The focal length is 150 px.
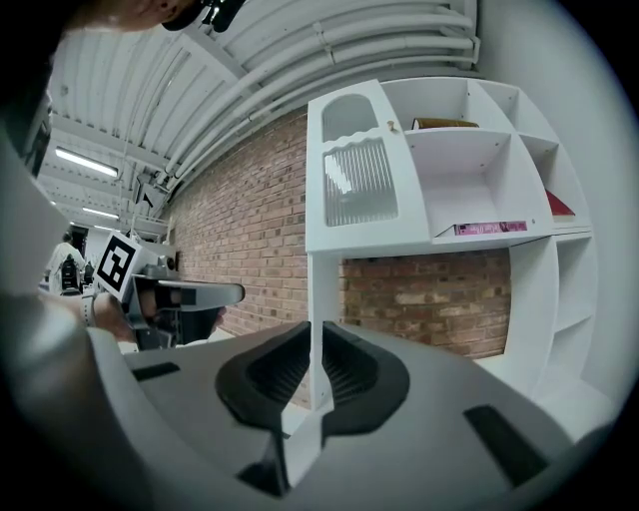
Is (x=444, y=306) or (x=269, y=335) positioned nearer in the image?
(x=269, y=335)

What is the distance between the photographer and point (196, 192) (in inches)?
61.00

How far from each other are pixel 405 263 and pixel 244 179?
126.5cm

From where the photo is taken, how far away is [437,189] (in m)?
0.481

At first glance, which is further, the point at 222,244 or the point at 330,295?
the point at 222,244

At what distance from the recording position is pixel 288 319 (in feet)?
2.510

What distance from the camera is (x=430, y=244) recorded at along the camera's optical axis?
28.2 cm

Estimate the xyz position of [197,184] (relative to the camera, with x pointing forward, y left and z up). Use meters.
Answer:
(1.583, 1.603, 0.881)

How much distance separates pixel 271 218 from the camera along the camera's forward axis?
89.8 cm

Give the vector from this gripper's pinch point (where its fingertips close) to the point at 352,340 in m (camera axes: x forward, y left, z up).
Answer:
(-0.030, -0.026, 0.002)

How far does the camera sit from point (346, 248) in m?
0.352

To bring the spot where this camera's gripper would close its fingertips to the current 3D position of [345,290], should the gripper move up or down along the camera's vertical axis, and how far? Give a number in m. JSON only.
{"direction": "down", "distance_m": 0.126}

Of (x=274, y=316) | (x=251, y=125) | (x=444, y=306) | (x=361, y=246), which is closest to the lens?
(x=361, y=246)

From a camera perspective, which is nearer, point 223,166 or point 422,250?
point 422,250

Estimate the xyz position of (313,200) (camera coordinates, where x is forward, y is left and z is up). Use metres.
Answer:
(0.409, 0.016, 0.142)

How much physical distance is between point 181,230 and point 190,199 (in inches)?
17.16

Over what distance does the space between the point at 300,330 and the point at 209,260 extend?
143.7 centimetres

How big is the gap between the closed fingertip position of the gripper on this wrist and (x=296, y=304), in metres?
0.697

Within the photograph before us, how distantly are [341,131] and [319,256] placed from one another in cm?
40.7

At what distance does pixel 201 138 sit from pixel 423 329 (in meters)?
2.311

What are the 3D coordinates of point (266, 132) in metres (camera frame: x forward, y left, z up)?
(1.086, 0.460, 1.040)

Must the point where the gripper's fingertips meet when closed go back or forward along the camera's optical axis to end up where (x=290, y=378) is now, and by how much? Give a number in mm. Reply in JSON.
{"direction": "back", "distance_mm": 28}

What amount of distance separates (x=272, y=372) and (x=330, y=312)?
451 millimetres

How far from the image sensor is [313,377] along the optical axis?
0.351m

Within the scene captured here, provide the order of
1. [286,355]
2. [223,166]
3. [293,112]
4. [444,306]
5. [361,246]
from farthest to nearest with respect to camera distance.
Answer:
[223,166]
[293,112]
[444,306]
[361,246]
[286,355]

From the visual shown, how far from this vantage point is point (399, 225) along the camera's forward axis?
304 mm

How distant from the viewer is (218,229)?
1157 mm
